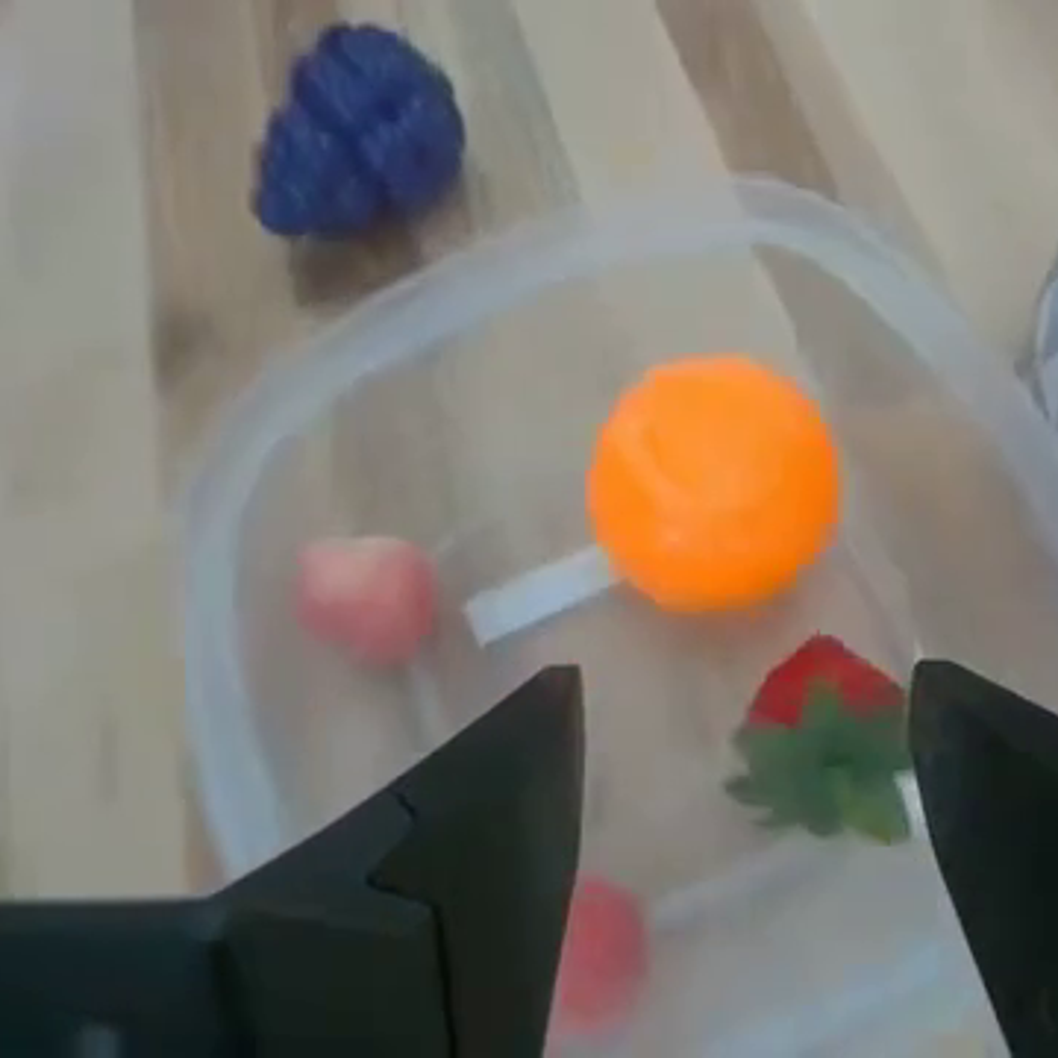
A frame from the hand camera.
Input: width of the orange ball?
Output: Just about 5.2 cm.
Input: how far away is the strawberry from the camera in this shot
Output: The camera is 17.6 cm from the strawberry.
